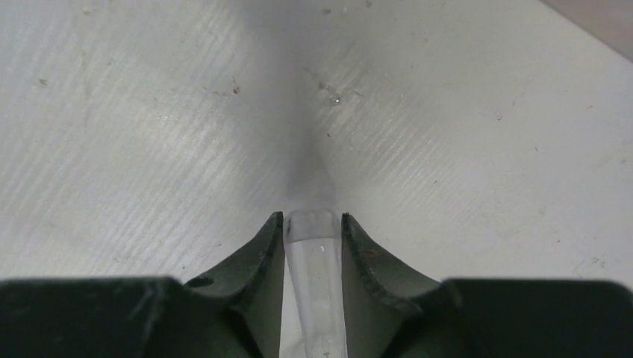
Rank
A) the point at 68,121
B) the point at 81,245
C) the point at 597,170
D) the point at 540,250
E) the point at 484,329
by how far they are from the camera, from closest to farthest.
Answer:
the point at 484,329
the point at 68,121
the point at 81,245
the point at 597,170
the point at 540,250

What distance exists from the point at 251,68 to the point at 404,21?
6.5 centimetres

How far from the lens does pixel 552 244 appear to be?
0.664 feet

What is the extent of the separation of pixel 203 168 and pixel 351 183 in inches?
2.79

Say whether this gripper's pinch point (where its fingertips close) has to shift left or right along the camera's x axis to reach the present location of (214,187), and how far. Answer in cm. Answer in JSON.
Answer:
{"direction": "left", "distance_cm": 4.7}

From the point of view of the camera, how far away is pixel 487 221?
0.611 ft

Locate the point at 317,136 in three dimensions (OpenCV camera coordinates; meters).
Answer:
(0.000, -0.021, 0.148)

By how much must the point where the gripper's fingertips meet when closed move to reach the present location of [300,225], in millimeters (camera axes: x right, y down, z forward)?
(-7, 5, 18)

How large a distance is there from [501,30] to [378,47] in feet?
0.182

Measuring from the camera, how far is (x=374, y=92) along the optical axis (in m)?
0.143

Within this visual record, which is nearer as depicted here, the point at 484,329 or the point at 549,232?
the point at 484,329

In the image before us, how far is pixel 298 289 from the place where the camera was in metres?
0.183

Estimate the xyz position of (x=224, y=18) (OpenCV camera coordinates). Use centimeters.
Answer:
(-3.5, -6.2, 12.1)

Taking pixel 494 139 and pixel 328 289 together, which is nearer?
pixel 494 139

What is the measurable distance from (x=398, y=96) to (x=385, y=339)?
0.113m

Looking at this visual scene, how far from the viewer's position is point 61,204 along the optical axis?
0.145 meters

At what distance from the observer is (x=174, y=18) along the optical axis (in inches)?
4.68

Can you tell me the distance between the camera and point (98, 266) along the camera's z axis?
16.2cm

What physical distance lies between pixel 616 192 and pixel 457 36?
5.78 inches

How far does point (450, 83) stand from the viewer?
0.145m

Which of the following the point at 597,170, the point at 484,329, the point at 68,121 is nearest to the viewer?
the point at 484,329

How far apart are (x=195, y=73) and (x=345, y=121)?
6.6cm

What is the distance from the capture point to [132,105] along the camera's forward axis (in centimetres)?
13.1

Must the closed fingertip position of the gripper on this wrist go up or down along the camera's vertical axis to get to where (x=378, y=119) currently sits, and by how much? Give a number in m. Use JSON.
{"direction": "up", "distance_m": 0.047}

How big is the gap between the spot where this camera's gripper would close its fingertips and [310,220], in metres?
0.018

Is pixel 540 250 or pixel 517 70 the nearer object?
pixel 517 70

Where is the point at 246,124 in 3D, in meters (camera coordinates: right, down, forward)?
(-0.031, -0.025, 0.141)
